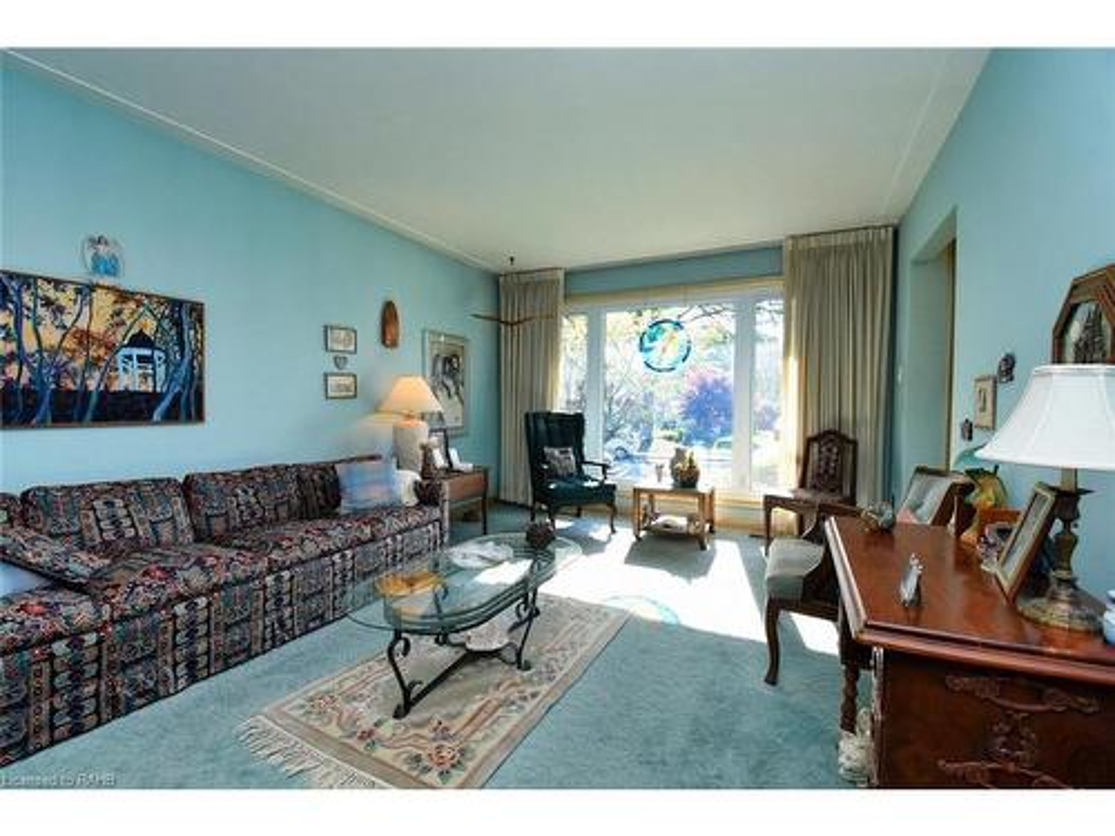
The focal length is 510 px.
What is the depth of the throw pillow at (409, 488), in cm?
362.1
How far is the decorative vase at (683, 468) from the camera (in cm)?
437.5
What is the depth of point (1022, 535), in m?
1.125
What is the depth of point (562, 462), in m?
4.832
